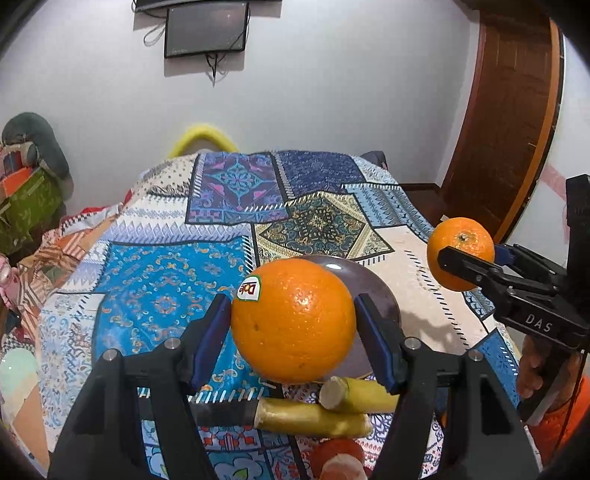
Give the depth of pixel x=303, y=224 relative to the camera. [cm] 42.1 cm.
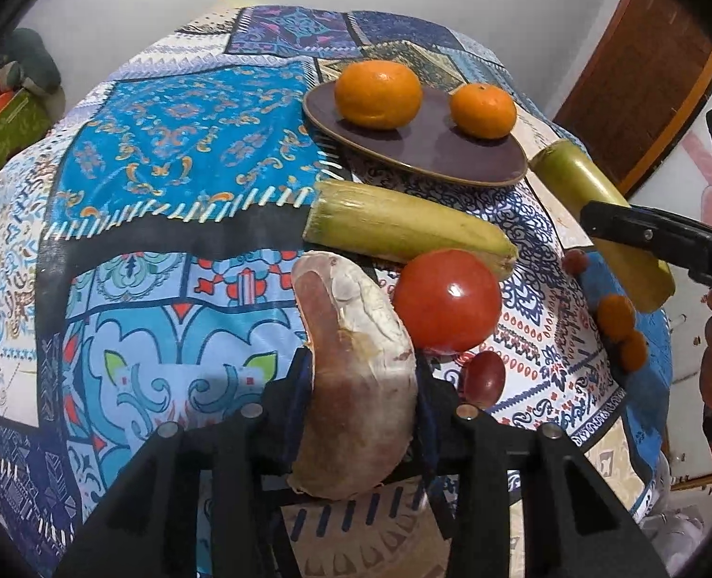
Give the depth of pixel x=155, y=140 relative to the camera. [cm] 15.7 cm.
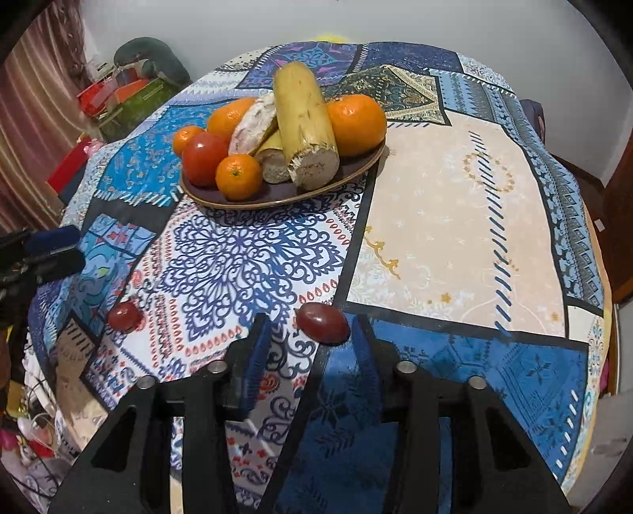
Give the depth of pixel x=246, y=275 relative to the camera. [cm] 15.2 cm.
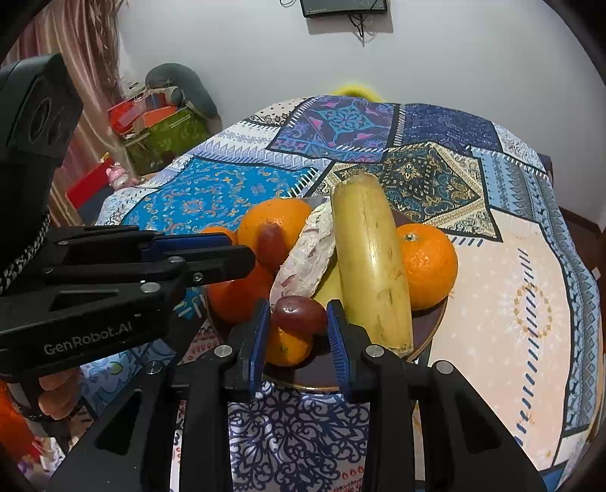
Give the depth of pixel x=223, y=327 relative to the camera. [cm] 15.3 cm.
